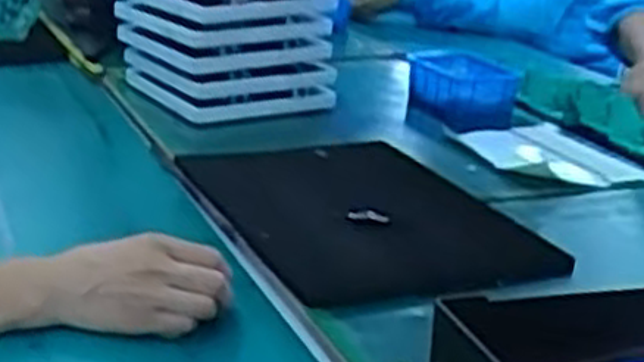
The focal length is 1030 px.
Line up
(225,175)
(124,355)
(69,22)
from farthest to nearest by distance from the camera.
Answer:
1. (69,22)
2. (225,175)
3. (124,355)

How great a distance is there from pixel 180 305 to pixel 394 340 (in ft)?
0.523

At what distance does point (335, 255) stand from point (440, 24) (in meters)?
1.003

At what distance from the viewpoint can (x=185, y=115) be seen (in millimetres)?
1253

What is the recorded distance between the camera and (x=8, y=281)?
0.747m

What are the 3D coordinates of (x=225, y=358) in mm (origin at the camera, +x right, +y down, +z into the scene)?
(-70, 129, 747)

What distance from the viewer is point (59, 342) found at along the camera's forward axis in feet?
2.470

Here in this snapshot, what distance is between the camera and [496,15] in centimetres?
176.3

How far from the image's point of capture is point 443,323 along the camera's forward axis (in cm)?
69.0

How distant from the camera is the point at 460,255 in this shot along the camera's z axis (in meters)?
0.962

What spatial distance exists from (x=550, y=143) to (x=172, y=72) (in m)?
0.451

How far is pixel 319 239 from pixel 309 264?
1.56 inches

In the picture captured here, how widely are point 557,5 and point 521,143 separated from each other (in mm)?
628

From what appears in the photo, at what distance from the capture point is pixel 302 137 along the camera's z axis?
122.4cm

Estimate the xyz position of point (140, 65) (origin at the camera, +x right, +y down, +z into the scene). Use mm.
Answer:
(-235, -150, 1329)

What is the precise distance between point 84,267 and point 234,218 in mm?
211

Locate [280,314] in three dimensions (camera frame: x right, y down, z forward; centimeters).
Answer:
(-3.3, 10.3, 80.1)

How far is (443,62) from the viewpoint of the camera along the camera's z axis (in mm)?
1347

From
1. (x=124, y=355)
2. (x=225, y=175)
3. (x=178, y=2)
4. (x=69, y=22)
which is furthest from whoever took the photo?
(x=69, y=22)

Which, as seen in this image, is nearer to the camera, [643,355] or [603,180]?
[643,355]

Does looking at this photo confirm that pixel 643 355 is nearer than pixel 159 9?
Yes

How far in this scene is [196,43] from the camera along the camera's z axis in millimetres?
1216

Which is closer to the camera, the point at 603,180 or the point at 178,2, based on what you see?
the point at 603,180
